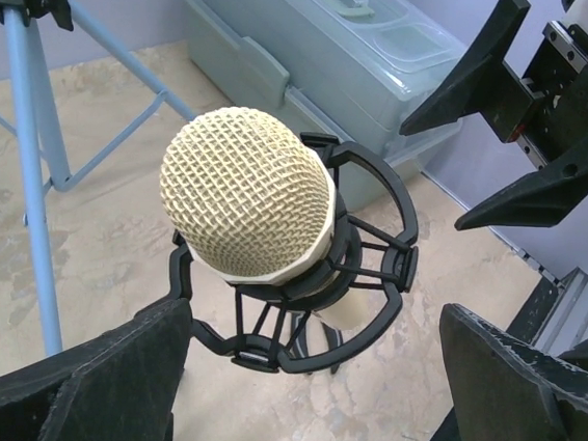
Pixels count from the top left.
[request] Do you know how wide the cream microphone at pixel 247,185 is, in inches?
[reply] 1.8 in
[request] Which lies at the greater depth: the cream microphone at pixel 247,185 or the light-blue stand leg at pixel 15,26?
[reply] the light-blue stand leg
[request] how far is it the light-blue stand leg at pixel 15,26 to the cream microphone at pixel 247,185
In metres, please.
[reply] 0.311 m
